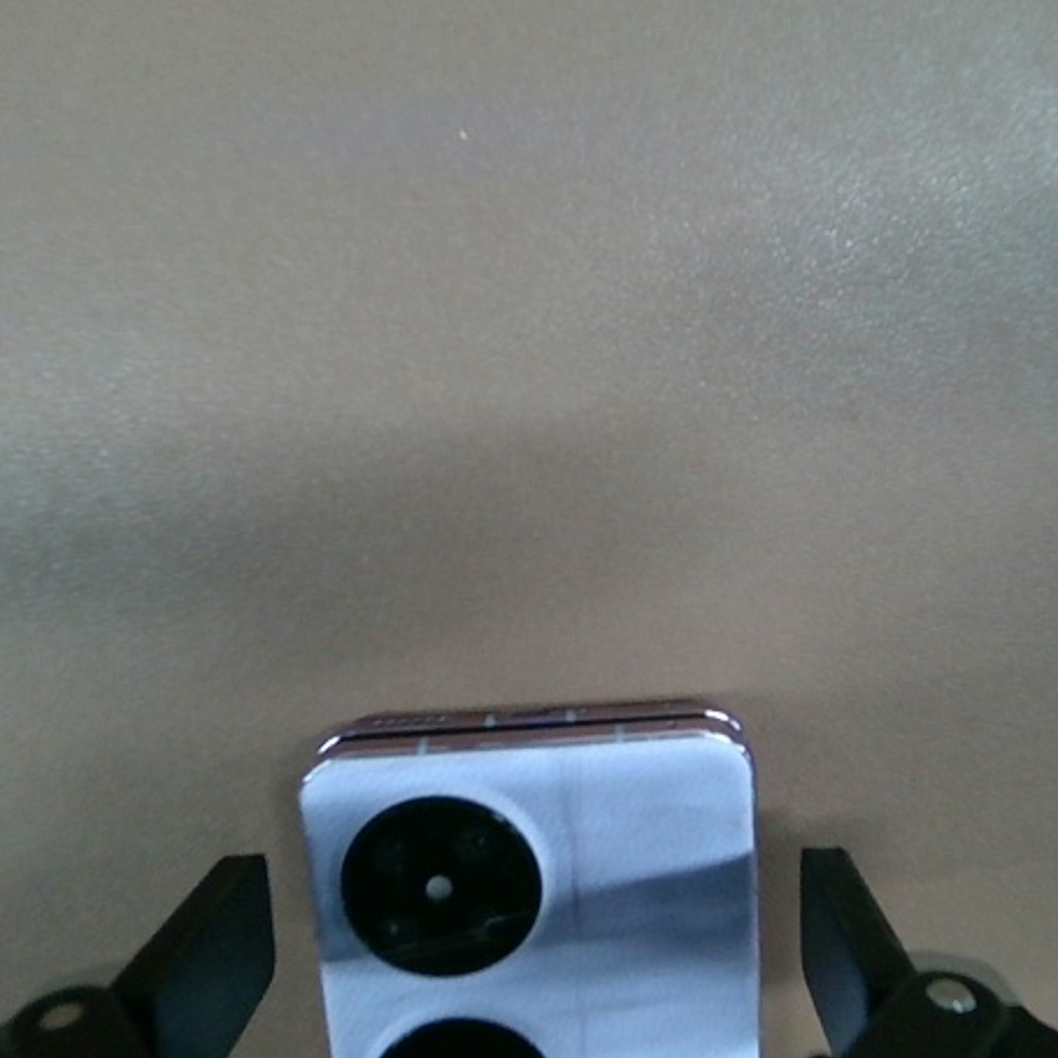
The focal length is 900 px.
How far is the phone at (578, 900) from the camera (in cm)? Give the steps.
True span ≈ 7.0 cm
Opposite edges: (315, 907), (754, 896)
Span in pixels = √((754 − 315)² + (907 − 896)²) = 439 px
Distance from the camera = focal length × true span ÷ span in pixels = 900 × 7.0 ÷ 439 = 14.4 cm
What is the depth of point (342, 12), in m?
0.14
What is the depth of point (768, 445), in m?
0.15
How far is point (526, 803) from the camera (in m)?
0.14
